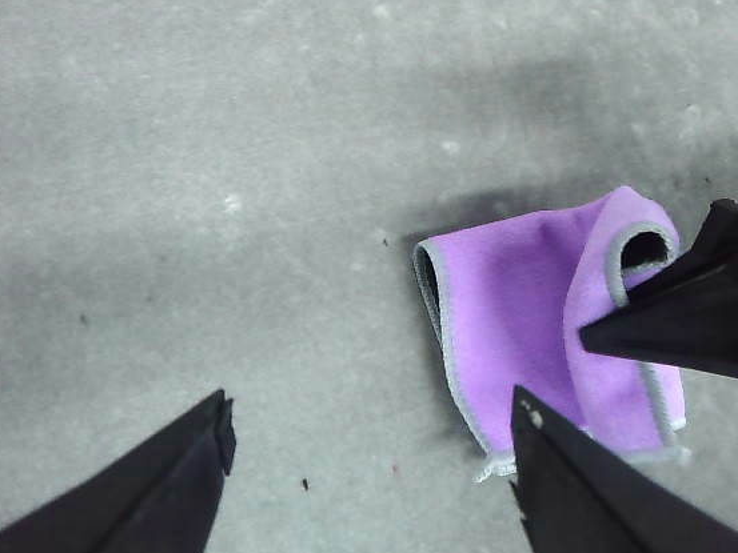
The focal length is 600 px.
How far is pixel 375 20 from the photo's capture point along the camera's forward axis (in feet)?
1.15

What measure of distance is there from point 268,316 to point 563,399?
0.16 metres

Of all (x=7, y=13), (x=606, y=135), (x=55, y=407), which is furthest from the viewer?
(x=606, y=135)

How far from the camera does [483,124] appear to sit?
1.161ft

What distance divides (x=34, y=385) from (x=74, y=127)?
12.3cm

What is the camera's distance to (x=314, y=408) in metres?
0.29

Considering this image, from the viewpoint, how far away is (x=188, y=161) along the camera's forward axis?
305 millimetres

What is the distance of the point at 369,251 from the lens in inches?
12.54

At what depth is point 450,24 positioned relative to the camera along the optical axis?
14.35 inches

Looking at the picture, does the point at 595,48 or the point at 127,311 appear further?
the point at 595,48

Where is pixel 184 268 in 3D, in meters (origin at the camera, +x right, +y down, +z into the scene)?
(-0.089, -0.004, 0.293)

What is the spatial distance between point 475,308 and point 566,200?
103 mm

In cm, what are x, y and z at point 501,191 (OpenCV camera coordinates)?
(7.6, -4.9, 34.7)

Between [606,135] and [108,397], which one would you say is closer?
[108,397]

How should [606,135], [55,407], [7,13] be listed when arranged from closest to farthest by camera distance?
[55,407], [7,13], [606,135]

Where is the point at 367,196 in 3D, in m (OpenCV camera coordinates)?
(-0.001, -0.043, 0.325)

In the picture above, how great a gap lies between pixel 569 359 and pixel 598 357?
0.041 ft

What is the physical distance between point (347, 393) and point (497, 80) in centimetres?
20.7

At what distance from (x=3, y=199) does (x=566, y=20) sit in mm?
339

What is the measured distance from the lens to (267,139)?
0.32m

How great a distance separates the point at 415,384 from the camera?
309 mm

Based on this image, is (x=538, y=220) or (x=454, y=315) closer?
(x=454, y=315)

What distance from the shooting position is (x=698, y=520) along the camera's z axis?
0.08 meters
